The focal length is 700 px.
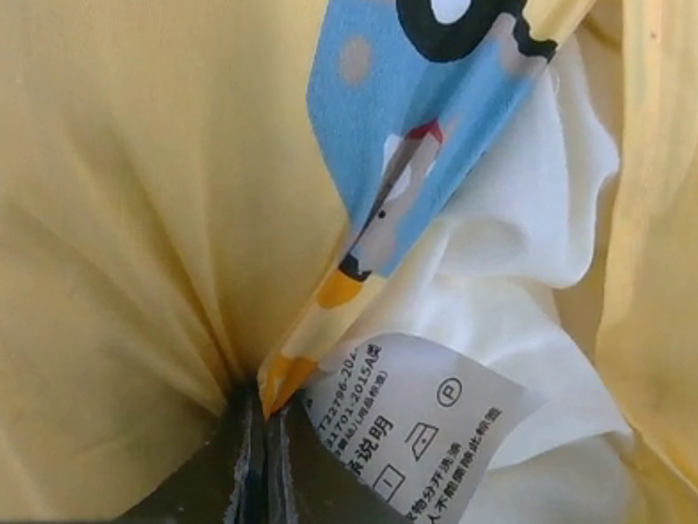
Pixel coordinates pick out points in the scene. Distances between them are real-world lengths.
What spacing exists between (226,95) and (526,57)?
0.167 ft

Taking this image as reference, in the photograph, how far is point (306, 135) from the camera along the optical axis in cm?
11.0

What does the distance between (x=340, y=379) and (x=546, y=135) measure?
0.184 ft

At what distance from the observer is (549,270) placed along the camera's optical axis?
0.439ft

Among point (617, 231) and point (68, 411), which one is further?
point (617, 231)

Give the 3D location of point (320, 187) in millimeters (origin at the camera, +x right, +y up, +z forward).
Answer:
(-5, 12, 113)

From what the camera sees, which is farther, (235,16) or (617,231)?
(617,231)

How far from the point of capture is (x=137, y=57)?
0.326 feet

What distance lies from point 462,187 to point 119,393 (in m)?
0.07

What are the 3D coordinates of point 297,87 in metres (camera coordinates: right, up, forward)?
(-0.008, 0.026, 0.107)

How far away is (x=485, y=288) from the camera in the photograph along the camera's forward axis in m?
0.14

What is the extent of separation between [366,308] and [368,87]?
0.04m

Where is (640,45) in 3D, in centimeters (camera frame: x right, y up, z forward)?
(5.1, 3.8, 13.2)

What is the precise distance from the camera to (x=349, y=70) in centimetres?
10.9

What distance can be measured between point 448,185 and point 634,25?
1.76 inches

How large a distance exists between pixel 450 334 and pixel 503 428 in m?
0.02

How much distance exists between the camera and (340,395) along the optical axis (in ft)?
0.41

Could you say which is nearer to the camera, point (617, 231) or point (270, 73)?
point (270, 73)

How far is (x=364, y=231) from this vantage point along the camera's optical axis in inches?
4.59

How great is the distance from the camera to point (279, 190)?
0.11 m

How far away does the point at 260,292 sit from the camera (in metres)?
0.12
